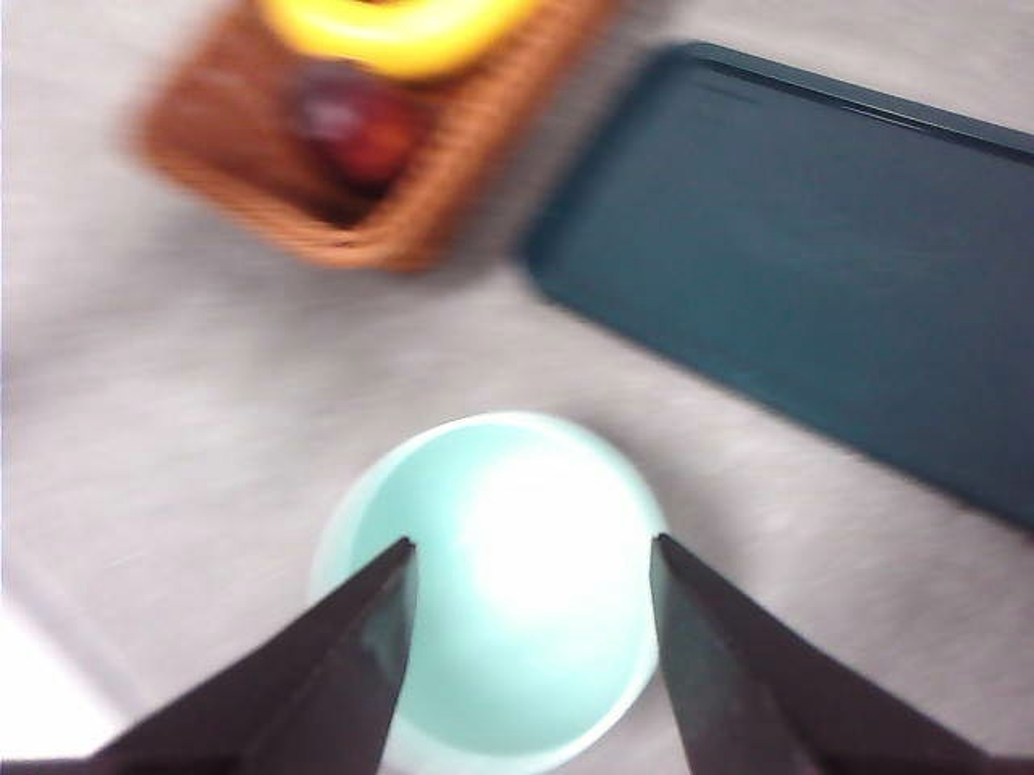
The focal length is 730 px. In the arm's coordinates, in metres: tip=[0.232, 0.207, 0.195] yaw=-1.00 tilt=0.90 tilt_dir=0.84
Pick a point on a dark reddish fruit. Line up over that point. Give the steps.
Dark reddish fruit: pixel (361, 121)
Where the gripper would land: (671, 677)
Offset right in the picture: about -0.113 m
Offset up in the picture: about 0.233 m
Picture right, in the arm's axes = (cos(yaw), sin(yaw)) = (cos(-1.00), sin(-1.00)) = (0.540, -0.841)
Picture up, in the arm's axes = (-sin(yaw), cos(yaw)) = (0.841, 0.540)
Move = offset right * picture right + offset up * picture up = -0.113 * (0.540, -0.841) + 0.233 * (0.841, 0.540) = (0.135, 0.221) m
Target = tip + move = (0.232, 0.207) + (0.135, 0.221) = (0.367, 0.428) m
Length of the move = sqrt(0.135^2 + 0.221^2) = 0.259 m
Lined up already (within 0.02 m)? 0.259 >= 0.02, so no
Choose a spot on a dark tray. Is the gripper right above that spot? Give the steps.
Dark tray: pixel (813, 238)
Where the gripper would land: (671, 677)
Offset right in the picture: about 0.077 m
Offset up in the picture: about 0.177 m
Picture right, in the arm's axes = (cos(yaw), sin(yaw)) = (cos(-1.00), sin(-1.00)) = (0.540, -0.841)
Picture up, in the arm's axes = (-sin(yaw), cos(yaw)) = (0.841, 0.540)
Move = offset right * picture right + offset up * picture up = 0.077 * (0.540, -0.841) + 0.177 * (0.841, 0.540) = (0.190, 0.031) m
Target = tip + move = (0.232, 0.207) + (0.190, 0.031) = (0.422, 0.238) m
Length of the move = sqrt(0.190^2 + 0.031^2) = 0.193 m
Lined up (within 0.02 m)? 0.193 >= 0.02, so no
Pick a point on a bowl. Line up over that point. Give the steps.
Bowl: pixel (529, 517)
Where the gripper would land: (671, 677)
Offset right in the picture: about -0.053 m
Offset up in the picture: about 0.061 m
Picture right, in the arm's axes = (cos(yaw), sin(yaw)) = (cos(-1.00), sin(-1.00)) = (0.540, -0.841)
Picture up, in the arm's axes = (-sin(yaw), cos(yaw)) = (0.841, 0.540)
Move = offset right * picture right + offset up * picture up = -0.053 * (0.540, -0.841) + 0.061 * (0.841, 0.540) = (0.023, 0.078) m
Target = tip + move = (0.232, 0.207) + (0.023, 0.078) = (0.255, 0.285) m
Length of the move = sqrt(0.023^2 + 0.078^2) = 0.081 m
Lined up already (within 0.02 m)? 0.081 >= 0.02, so no
